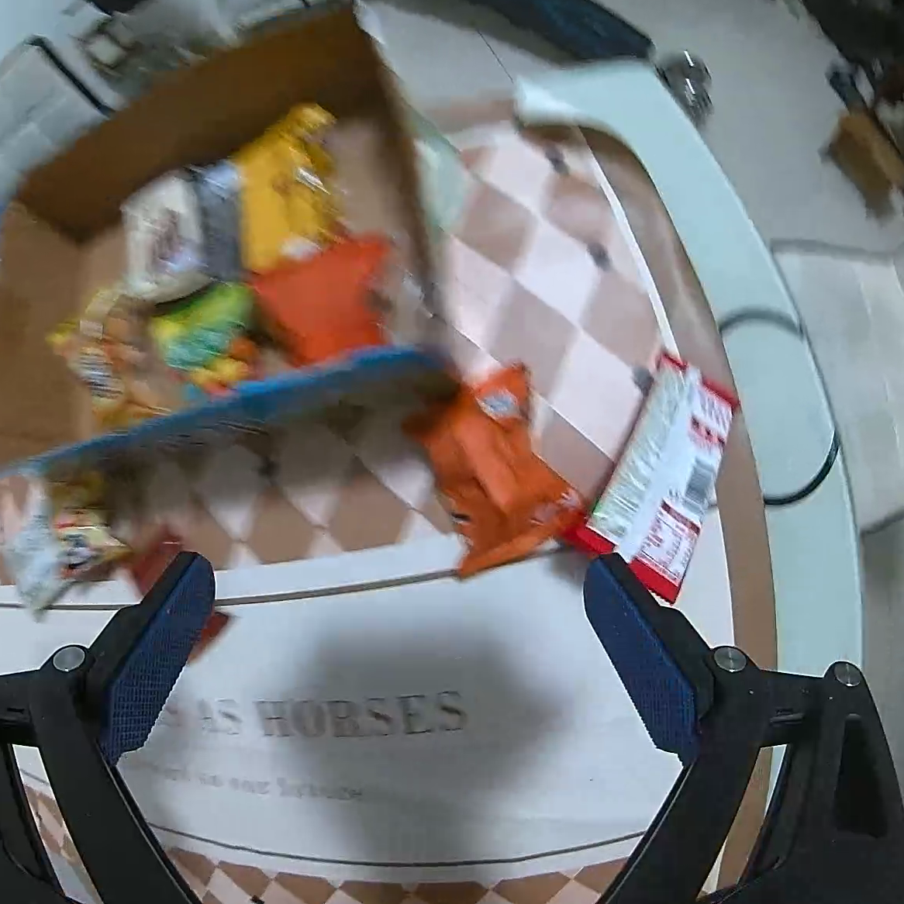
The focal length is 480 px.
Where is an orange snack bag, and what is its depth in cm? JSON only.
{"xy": [506, 500], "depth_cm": 22.8}
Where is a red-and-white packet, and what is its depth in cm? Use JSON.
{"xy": [648, 514], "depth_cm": 20.1}
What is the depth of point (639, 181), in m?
0.268
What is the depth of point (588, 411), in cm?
26.1
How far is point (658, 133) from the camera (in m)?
0.274
